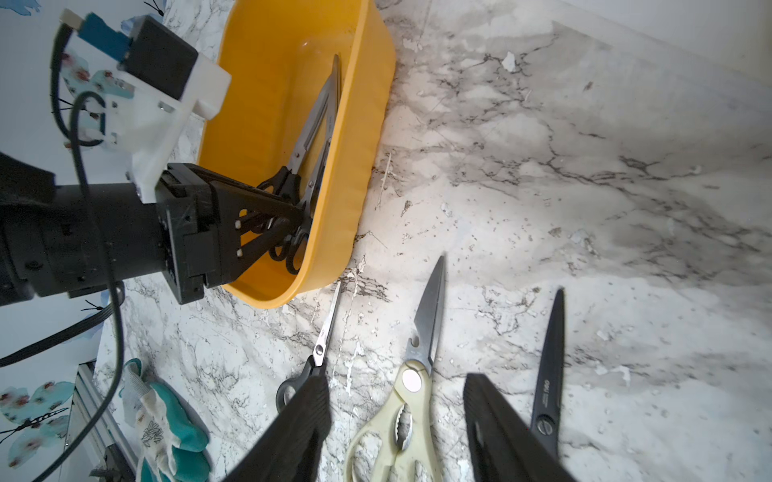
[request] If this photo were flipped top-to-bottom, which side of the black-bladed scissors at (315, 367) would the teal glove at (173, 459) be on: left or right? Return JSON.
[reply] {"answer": "left"}
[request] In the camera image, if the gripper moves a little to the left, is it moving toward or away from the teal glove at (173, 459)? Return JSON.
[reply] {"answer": "toward"}
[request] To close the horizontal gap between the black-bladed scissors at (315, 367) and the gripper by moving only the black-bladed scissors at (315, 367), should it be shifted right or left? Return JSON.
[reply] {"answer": "right"}
